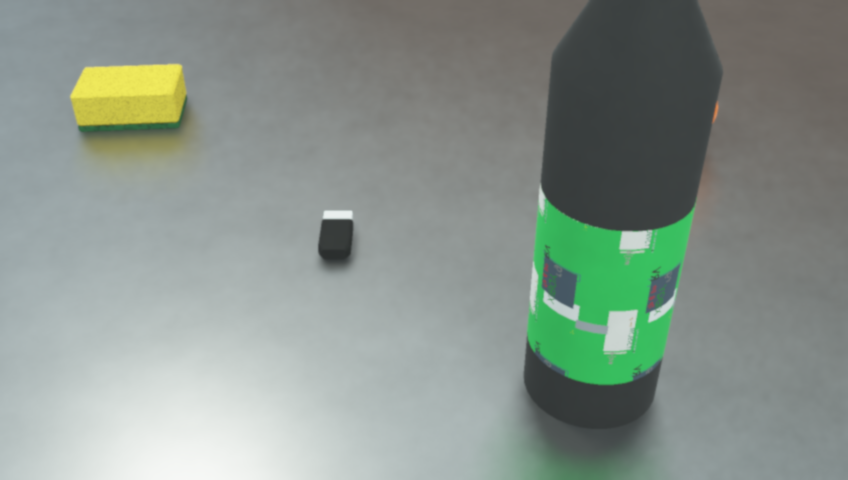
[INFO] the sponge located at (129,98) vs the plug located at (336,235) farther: sponge
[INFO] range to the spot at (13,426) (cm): 58.4
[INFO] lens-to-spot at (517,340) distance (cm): 64.8
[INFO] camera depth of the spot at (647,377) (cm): 56.8
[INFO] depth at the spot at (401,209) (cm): 77.9
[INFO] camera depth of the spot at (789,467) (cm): 55.7
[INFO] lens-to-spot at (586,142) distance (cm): 46.8
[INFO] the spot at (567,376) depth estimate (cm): 56.3
